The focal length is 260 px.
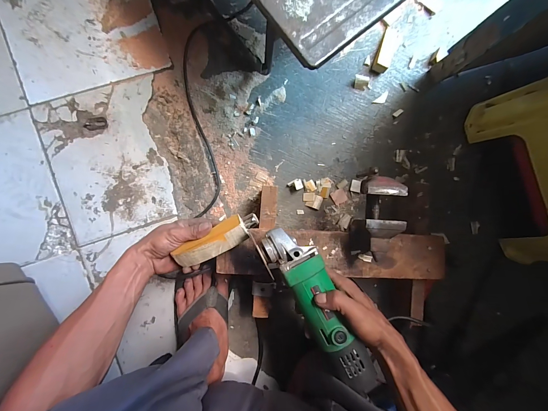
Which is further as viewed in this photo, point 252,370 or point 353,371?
point 252,370

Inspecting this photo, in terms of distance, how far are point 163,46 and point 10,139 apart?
0.355 meters

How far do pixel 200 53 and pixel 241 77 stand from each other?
9.9 centimetres

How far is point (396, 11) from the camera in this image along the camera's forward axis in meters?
0.569

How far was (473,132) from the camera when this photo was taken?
0.559 m

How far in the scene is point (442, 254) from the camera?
466mm

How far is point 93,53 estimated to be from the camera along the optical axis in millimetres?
523

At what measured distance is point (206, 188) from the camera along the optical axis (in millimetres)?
552

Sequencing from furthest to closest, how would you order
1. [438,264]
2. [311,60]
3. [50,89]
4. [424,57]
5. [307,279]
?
[424,57]
[50,89]
[438,264]
[307,279]
[311,60]

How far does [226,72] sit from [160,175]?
0.260 m

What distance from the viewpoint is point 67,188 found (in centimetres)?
52.0

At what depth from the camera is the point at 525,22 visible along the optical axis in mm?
389

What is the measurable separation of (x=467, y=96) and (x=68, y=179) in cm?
87.7

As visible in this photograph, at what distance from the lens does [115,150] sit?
0.527 meters

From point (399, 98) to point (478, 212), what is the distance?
1.023 ft

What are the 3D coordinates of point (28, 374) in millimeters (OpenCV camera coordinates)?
(-269, 185, 283)

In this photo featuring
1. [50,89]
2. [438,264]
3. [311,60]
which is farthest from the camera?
[50,89]

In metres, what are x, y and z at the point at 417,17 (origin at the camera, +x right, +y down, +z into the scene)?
(0.320, -0.419, 0.575)

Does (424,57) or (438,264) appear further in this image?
(424,57)

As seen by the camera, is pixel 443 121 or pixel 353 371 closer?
pixel 353 371

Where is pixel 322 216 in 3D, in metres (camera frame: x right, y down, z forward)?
(0.107, 0.024, 0.568)

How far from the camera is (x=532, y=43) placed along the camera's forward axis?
51.6 centimetres

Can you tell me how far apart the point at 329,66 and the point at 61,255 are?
0.686m
